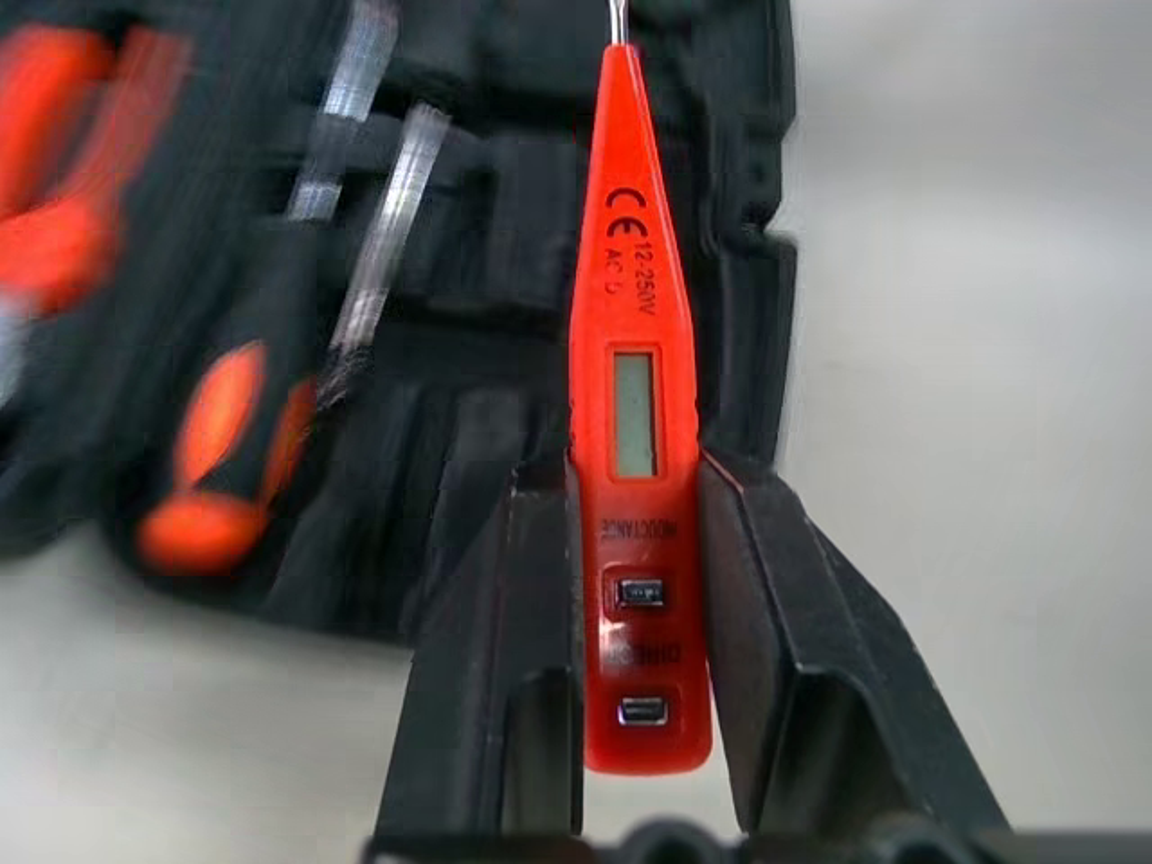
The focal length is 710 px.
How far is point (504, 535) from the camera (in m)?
0.077
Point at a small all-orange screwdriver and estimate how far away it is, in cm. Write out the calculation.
Position in the image: (625, 342)
Opposite edges: (569, 390), (696, 385)
Size in pixels = sqrt((696 - 569)^2 + (390 - 385)^2) = 127 px
True size ≈ 1.7 cm
Distance from the camera = focal length * true size / size in pixels = 710 * 1.7 / 127 = 9.5 cm
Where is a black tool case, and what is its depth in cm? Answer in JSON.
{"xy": [450, 360], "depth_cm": 16.0}
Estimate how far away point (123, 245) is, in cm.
15.8
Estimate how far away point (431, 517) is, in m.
0.142
